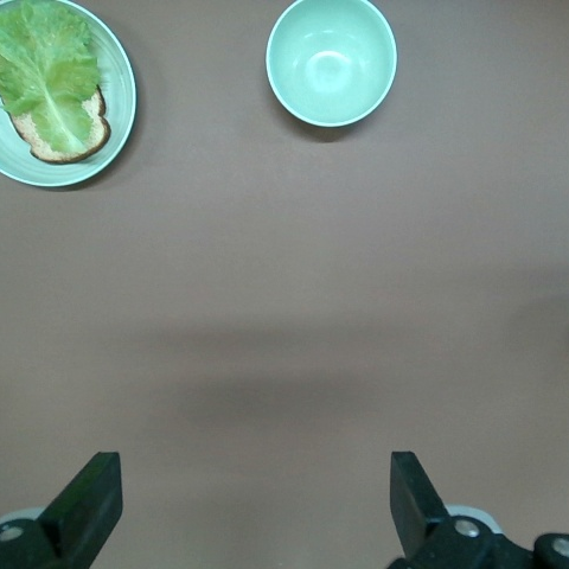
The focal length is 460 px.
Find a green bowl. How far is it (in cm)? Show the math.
Position in the image: (331, 50)
Endpoints: (267, 63), (396, 63)
Apparent span = 396 − 267 = 129 px
Physical span ≈ 13.6 cm
Depth = focal length × physical span ÷ apparent span = 460 × 13.6 ÷ 129 = 48.5 cm
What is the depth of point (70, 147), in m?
0.492
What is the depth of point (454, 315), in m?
0.566
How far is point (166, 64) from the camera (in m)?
0.518
